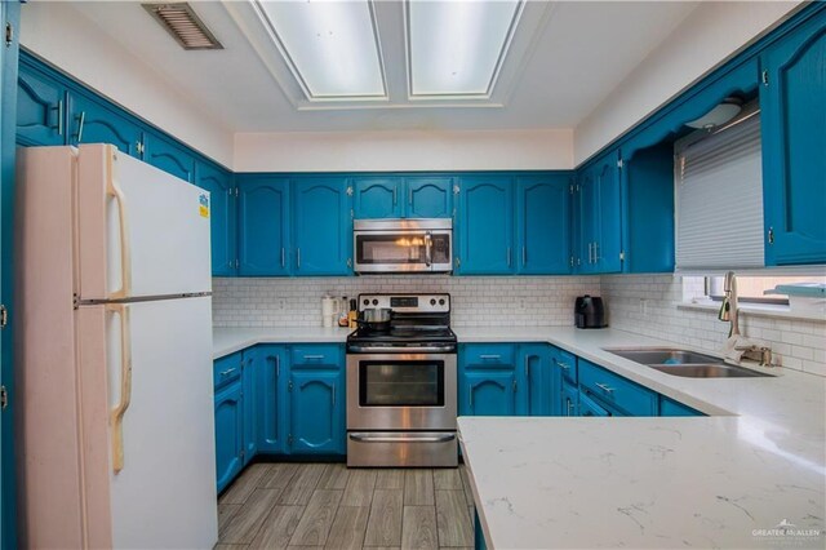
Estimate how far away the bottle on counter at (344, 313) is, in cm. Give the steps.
Opposite edges: (343, 295), (343, 327)
Real size: about 27.5 cm
Size in pixels = 327 - 295 = 32 px
Focal length: about 390 px
Depth = focal length * real size / size in pixels = 390 * 27.5 / 32 = 335.2 cm
